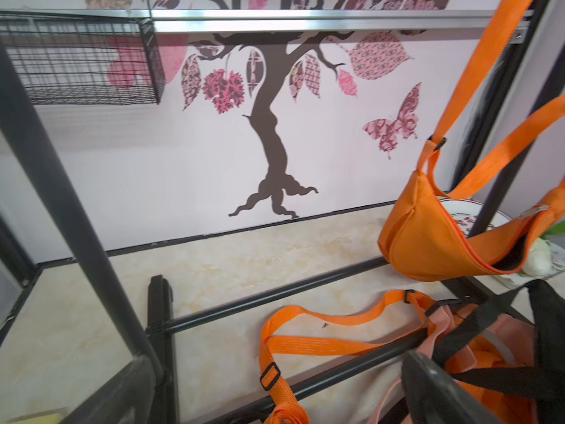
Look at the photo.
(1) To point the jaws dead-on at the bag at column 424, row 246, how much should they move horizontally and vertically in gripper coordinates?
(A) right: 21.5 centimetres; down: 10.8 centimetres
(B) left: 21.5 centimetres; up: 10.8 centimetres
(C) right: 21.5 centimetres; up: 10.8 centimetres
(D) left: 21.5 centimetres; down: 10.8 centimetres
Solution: (A) right: 21.5 centimetres; down: 10.8 centimetres
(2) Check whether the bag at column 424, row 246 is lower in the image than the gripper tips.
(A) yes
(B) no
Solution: (B) no
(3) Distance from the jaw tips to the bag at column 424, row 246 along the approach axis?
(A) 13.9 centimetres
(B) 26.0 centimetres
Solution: (B) 26.0 centimetres
